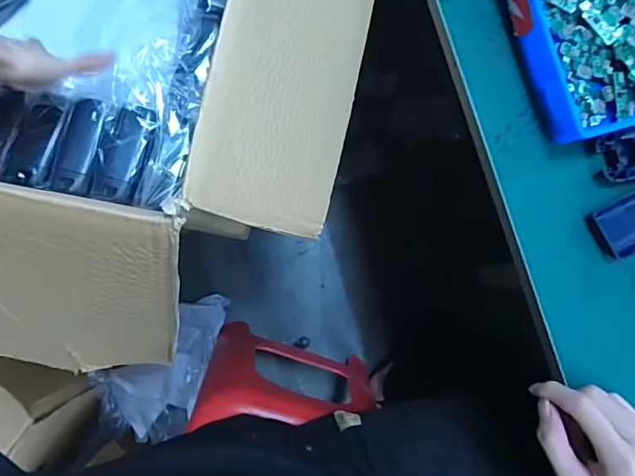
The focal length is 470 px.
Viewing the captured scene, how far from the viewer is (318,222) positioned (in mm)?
414

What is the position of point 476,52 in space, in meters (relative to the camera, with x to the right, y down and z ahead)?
(0.140, -0.165, 0.418)

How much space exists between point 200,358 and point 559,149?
33.75 inches

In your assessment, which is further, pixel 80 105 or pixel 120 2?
pixel 120 2

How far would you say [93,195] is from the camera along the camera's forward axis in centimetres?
47.3

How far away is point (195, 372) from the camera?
1.007 metres

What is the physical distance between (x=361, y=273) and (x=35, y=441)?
0.741m

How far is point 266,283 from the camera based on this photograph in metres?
1.163

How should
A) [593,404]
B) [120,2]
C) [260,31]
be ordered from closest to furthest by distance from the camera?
[260,31] → [593,404] → [120,2]

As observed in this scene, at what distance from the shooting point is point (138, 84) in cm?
46.4

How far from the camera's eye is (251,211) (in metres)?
0.319

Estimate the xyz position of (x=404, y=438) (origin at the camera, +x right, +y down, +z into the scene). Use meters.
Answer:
(0.095, 0.225, 0.541)

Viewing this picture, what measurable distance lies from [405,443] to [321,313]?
0.614m

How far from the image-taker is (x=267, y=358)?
3.686ft

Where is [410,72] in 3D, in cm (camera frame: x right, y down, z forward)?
(20.7, -37.6, 106.1)

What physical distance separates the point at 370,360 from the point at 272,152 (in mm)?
869

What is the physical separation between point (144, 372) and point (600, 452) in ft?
2.683

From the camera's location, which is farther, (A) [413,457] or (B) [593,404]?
(A) [413,457]

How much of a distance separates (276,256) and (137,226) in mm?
902

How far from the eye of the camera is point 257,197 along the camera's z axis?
0.322 m

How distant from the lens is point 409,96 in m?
1.084

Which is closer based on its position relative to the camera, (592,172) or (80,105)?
(592,172)

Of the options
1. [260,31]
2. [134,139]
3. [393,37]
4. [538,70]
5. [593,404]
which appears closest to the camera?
[260,31]
